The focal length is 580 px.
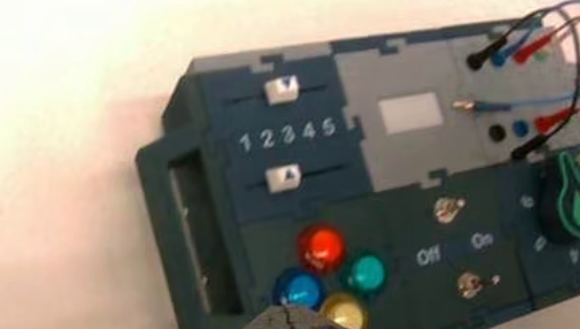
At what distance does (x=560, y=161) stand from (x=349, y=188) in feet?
0.536

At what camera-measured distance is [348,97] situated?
0.405 m

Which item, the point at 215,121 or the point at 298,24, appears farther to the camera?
the point at 298,24

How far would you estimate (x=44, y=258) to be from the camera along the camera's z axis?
0.382m

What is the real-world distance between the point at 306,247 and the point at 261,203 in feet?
0.128

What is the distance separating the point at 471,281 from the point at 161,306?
216 mm

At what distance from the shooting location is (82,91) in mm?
425

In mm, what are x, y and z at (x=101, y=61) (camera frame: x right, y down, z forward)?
(-142, -77, 438)

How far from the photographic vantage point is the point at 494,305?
0.404 meters

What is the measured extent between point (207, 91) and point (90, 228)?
13.0 centimetres

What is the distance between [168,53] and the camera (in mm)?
460

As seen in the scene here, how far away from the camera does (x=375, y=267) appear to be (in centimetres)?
36.7

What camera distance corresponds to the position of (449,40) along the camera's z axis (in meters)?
0.453

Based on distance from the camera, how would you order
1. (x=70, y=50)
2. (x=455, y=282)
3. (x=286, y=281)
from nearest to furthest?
(x=286, y=281) < (x=455, y=282) < (x=70, y=50)

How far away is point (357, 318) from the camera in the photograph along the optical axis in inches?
13.93

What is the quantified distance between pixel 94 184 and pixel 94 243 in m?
0.043

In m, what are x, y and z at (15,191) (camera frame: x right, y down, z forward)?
(-0.189, 0.018, 0.387)

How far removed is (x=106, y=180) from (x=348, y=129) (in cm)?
17.5

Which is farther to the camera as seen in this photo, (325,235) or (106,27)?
(106,27)

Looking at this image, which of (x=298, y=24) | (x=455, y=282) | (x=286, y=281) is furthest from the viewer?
(x=298, y=24)

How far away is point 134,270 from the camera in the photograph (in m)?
0.402

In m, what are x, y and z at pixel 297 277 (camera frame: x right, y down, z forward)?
(0.004, 0.068, 0.346)

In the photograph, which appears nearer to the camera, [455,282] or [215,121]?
[215,121]
